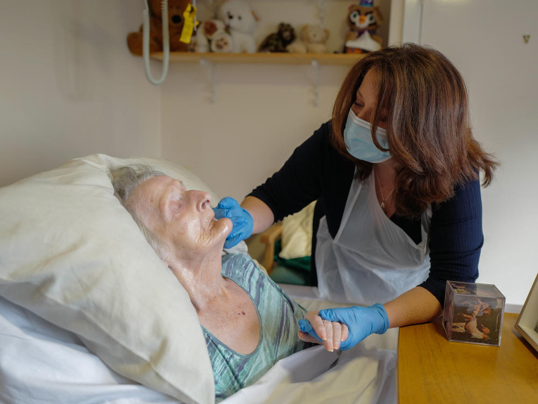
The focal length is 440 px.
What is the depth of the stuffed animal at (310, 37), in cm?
277.5
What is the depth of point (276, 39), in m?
2.838
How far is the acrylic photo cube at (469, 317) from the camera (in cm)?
95.6
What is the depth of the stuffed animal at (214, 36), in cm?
279.5
